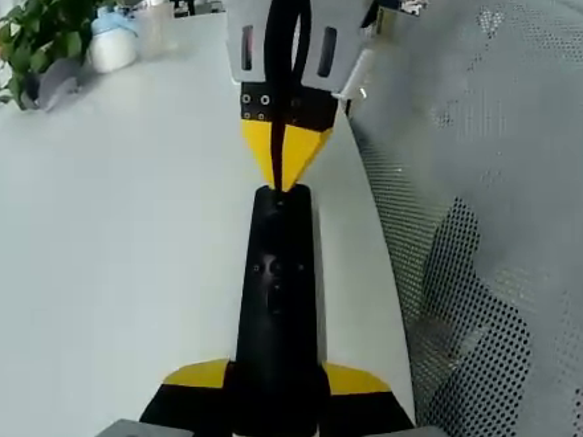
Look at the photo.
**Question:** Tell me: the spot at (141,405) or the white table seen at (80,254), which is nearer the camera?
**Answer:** spot at (141,405)

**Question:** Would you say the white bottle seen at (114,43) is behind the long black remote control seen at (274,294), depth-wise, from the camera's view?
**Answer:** Yes

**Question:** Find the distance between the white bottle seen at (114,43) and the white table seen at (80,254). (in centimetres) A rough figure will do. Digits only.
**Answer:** 50

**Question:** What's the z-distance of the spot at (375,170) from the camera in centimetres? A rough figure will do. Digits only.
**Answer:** 24

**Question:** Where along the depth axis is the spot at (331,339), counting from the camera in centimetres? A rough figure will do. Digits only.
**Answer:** 13

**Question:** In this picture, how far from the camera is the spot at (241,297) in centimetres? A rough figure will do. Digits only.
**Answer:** 14

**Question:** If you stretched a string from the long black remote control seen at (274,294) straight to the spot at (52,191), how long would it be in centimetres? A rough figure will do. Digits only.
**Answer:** 25

